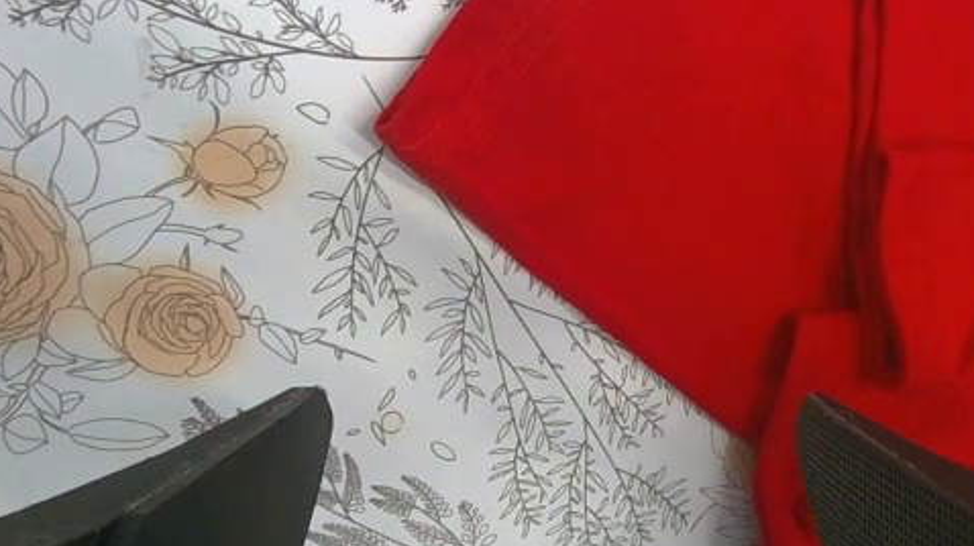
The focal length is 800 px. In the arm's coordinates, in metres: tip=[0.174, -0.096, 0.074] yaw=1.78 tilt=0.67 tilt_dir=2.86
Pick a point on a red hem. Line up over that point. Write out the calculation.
Red hem: pixel (512, 11)
Going straight down, the gripper lands at: (474, 319)
Gap right in the image ≈ 0.009 m
Gap up in the image ≈ 0.074 m
Image right, in the arm's axes = (cos(yaw), sin(yaw)) = (cos(1.78), sin(1.78)) = (-0.208, 0.978)
Image up, in the arm's axes = (-sin(yaw), cos(yaw)) = (-0.978, -0.208)
Move = gap right * image right + gap up * image up = 0.009 * (-0.208, 0.978) + 0.074 * (-0.978, -0.208) = (-0.074, -0.007) m
Target = tip + move = (0.174, -0.096) + (-0.074, -0.007) = (0.100, -0.103) m
Length of the move = sqrt((-0.074)^2 + (-0.007)^2) = 0.074 m
Lined up to begin with (within 0.02 m)? 0.074 >= 0.02, so no
